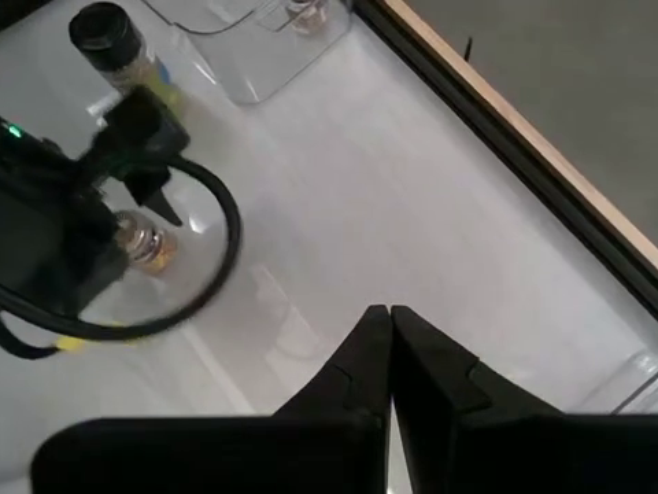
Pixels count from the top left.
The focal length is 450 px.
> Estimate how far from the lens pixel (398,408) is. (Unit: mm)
The camera is 87mm from pixel (398,408).
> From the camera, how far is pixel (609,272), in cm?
Pixel (609,272) sits about 34.5cm away.
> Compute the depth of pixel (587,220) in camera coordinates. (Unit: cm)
34.7cm from the camera.
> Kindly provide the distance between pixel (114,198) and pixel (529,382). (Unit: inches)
15.0in or so.
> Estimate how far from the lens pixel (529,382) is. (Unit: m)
I'd estimate 0.329m.
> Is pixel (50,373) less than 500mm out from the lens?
yes
